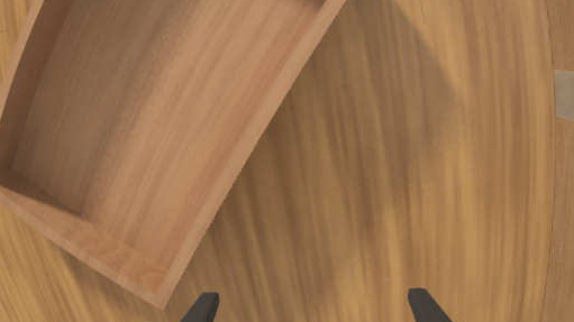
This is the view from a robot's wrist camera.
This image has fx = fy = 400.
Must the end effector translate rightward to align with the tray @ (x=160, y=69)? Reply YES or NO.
NO
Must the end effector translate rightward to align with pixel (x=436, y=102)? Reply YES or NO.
YES
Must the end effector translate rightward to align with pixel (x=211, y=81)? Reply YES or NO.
NO
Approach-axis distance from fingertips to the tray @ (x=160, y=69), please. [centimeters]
~3.8 centimeters
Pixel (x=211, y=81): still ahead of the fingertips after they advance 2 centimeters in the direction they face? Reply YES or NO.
YES
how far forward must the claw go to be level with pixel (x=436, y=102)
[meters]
~0.040 meters
